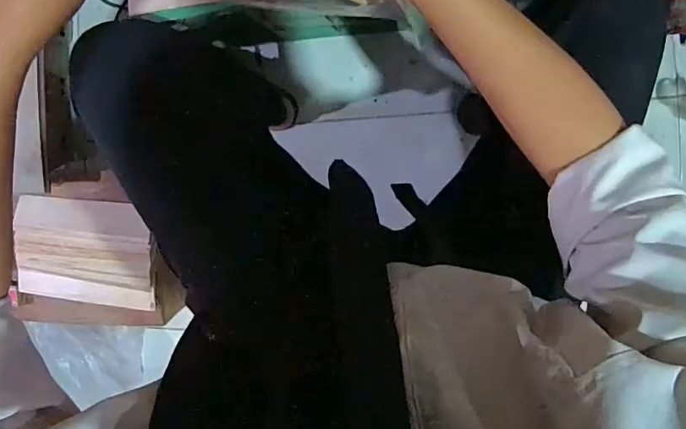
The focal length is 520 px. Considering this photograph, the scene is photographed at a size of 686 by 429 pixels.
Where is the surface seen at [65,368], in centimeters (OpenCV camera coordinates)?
(-54.2, 32.5, 90.3)

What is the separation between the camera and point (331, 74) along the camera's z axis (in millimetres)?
900

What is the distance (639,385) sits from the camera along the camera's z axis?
0.592 ft

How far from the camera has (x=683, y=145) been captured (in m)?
0.862

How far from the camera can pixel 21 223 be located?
87.1 cm

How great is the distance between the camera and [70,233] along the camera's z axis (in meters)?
0.853

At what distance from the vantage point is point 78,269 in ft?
2.749

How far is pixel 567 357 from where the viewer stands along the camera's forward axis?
0.211m

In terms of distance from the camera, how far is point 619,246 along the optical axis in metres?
0.255

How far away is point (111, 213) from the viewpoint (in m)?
0.846
